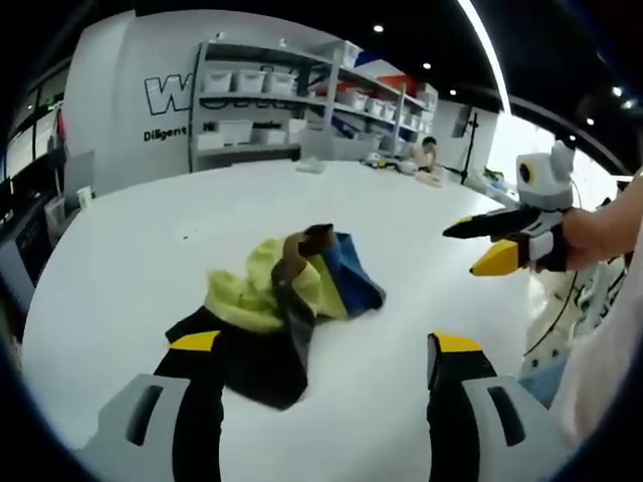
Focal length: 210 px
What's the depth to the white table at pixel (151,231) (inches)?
Maybe 14.6 inches.
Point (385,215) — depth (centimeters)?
Somewhere near 60.5 centimeters.
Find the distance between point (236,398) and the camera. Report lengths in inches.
6.1 inches from the camera.
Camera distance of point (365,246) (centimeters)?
43.8 centimeters.
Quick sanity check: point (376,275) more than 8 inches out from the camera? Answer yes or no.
Yes.
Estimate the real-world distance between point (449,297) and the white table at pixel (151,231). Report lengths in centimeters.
That's roughly 63.6 centimeters.
